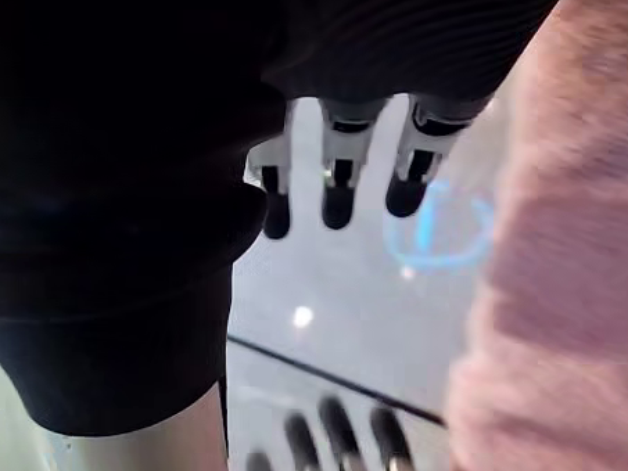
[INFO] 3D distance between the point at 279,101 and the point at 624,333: 17.0 centimeters.
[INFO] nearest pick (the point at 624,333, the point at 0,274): The point at 0,274.
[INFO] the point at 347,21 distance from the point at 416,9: 1.1 centimeters.
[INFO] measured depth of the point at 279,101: 6.2 centimeters.
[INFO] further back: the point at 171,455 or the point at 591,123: The point at 591,123.
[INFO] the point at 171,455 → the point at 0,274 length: 4.6 centimeters.
